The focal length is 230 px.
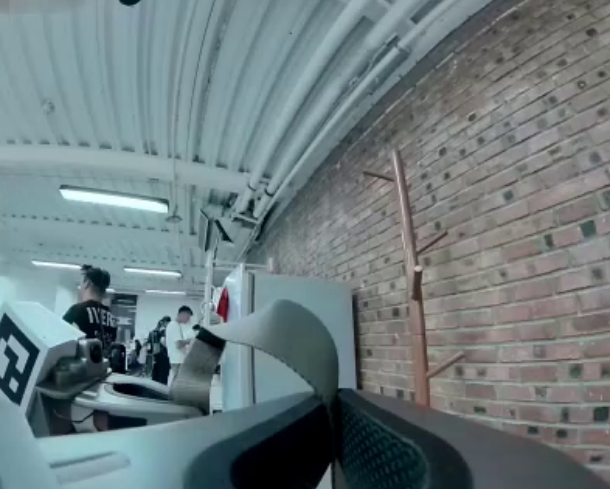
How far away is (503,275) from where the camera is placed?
0.533 meters

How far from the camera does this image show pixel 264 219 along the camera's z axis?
3.233 meters

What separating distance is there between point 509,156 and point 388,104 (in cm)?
81.3

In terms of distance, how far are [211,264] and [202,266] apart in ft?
4.762

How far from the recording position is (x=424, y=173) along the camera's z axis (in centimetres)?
89.2

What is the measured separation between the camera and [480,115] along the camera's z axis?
0.671m

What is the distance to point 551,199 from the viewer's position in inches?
17.05

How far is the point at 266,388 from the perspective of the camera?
0.777 m

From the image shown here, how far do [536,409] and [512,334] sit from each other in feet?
0.743

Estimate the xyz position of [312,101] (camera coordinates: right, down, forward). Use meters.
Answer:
(0.029, -0.935, 1.449)

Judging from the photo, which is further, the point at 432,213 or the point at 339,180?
the point at 339,180

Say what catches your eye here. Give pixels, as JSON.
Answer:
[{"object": "strap", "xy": [286, 342]}]

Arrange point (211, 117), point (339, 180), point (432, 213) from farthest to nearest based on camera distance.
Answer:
point (211, 117), point (339, 180), point (432, 213)

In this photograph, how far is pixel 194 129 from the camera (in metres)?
1.991

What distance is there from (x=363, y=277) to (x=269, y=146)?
3.741 ft

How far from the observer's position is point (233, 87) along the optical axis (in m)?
1.625

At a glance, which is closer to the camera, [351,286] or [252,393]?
[252,393]

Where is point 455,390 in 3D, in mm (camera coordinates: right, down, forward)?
(496, 480, 579)
